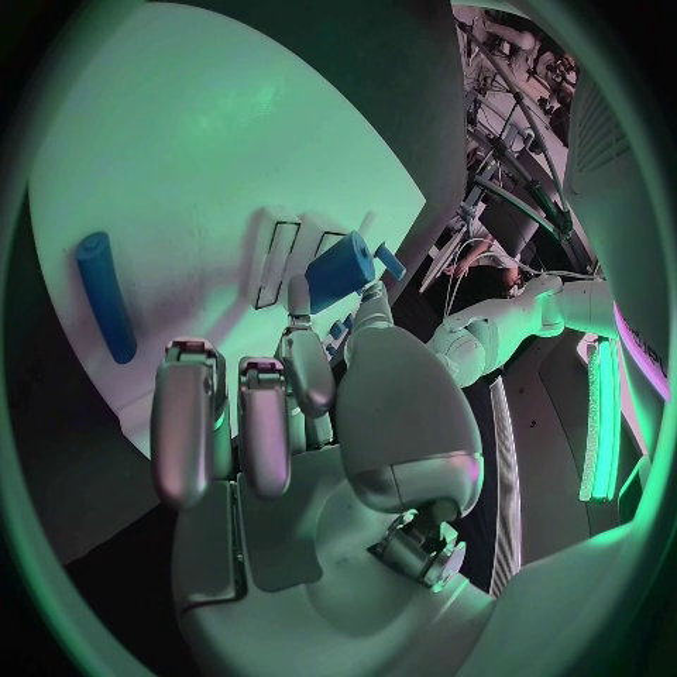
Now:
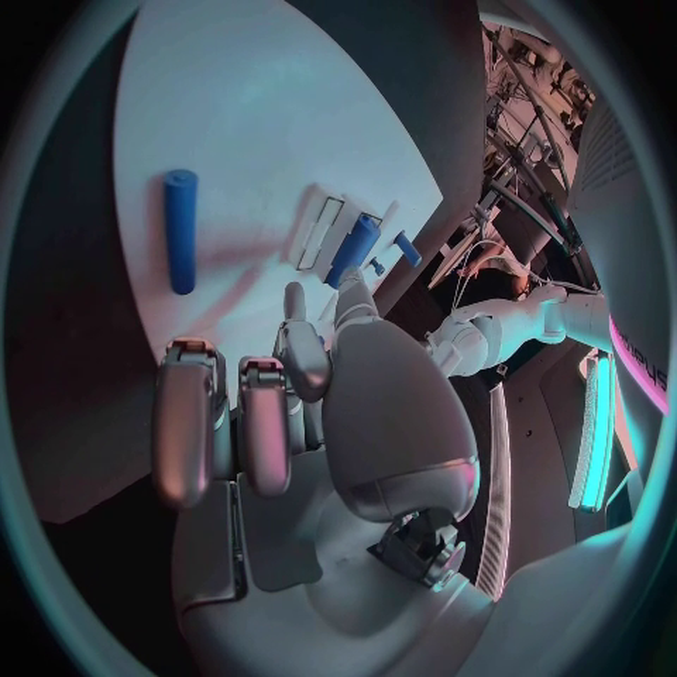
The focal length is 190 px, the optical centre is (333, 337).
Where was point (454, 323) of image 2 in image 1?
[447, 332]
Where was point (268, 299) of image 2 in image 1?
[233, 342]
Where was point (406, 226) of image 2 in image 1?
[387, 237]
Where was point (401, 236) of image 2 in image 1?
[382, 248]
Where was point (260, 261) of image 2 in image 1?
[212, 306]
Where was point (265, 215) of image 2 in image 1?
[206, 256]
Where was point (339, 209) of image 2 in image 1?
[295, 233]
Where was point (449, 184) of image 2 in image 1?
[431, 184]
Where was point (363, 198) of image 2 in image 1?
[327, 214]
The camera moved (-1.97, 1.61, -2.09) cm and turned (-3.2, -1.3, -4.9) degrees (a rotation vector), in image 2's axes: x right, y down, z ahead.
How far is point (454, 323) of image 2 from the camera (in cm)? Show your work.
Same point in image 1: (447, 332)
Lens distortion: too large to triangulate
Depth ≈ 33.2 cm
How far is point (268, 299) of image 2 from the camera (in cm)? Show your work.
Same point in image 1: (233, 342)
Lens distortion: too large to triangulate
Depth ≈ 16.8 cm
